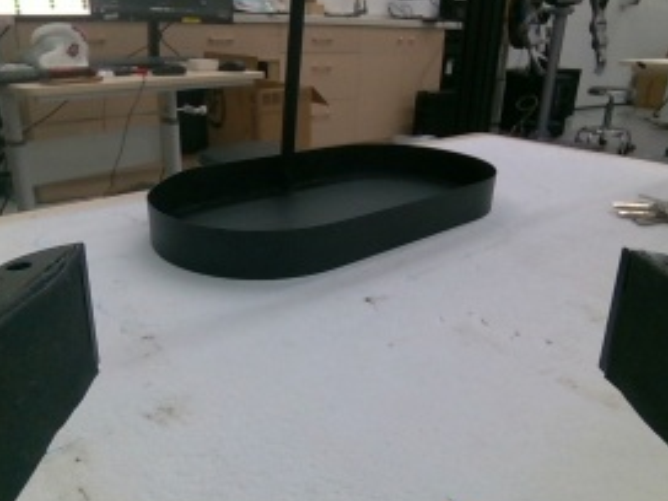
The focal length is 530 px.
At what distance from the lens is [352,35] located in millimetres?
2533

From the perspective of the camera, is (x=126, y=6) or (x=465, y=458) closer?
(x=465, y=458)

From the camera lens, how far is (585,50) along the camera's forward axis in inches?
129.36

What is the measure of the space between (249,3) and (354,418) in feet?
7.734

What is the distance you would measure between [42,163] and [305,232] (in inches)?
69.90

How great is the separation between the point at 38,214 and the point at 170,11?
4.913ft

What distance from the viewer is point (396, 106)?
9.375 feet

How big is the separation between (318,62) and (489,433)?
2442mm

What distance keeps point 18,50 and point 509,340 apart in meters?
1.731

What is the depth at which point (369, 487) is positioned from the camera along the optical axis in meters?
0.176

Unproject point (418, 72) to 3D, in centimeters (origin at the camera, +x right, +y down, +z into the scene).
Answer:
(45.0, -95.8, 288.6)

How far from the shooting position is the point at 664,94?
10.421ft

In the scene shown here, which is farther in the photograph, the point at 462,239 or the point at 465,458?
the point at 462,239

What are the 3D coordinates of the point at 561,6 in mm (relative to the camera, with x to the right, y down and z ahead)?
(940, -1017, 2258)

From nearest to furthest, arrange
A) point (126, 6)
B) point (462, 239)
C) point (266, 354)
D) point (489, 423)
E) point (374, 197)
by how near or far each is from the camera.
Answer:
point (489, 423)
point (266, 354)
point (462, 239)
point (374, 197)
point (126, 6)

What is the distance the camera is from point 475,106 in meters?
1.649

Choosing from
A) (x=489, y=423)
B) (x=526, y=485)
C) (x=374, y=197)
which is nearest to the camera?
(x=526, y=485)

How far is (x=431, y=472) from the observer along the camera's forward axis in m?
0.185

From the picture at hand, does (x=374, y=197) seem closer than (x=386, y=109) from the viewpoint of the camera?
Yes

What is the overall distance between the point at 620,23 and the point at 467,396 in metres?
3.817

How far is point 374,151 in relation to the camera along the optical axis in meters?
0.553

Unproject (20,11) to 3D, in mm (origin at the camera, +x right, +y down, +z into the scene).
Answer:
(-829, -634, 1331)

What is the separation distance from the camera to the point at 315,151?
50.6 centimetres
